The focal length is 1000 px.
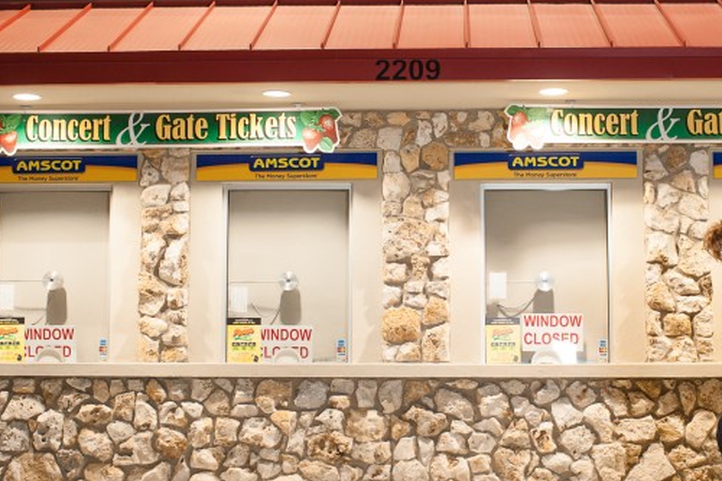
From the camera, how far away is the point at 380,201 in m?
8.20

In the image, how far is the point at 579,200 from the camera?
26.9ft

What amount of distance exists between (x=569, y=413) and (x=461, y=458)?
925mm

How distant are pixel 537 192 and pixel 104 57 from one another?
3572 millimetres

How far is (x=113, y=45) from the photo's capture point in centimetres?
765

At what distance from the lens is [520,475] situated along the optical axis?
780cm

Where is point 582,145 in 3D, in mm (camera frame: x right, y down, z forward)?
(1798, -773, 8008)

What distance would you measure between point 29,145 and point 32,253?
36.9 inches

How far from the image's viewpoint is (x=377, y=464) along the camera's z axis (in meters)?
7.93

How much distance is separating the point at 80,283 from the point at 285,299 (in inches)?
69.7

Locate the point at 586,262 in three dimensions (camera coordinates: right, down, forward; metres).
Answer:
(1.87, 0.18, 8.15)

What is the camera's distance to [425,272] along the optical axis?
26.5ft

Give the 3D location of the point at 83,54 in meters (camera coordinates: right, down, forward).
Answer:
(-2.05, -1.38, 7.53)

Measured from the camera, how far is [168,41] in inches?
303

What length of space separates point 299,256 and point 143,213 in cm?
134

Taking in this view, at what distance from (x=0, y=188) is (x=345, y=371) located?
3416 millimetres

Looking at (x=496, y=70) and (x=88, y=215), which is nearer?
(x=496, y=70)

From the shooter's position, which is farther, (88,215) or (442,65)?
(88,215)

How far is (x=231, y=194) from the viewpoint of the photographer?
28.0 ft

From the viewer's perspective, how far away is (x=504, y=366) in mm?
7838
